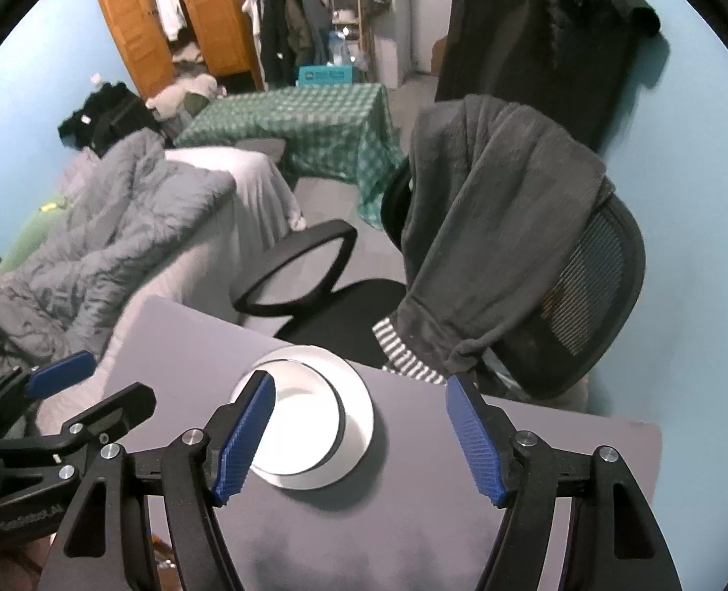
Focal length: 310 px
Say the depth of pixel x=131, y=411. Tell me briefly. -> It's 9.6 centimeters away.
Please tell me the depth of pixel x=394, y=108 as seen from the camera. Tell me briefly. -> It's about 185.5 centimeters away.
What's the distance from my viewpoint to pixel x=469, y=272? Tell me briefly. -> It's roughly 46.6 centimeters from the lens.
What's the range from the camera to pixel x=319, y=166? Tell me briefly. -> Pixel x=319, y=166 sits about 144.8 centimeters away.
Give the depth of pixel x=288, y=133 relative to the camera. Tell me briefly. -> Approximately 129.0 centimeters.
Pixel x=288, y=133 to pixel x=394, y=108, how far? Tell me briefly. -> It comes to 96.2 centimeters.
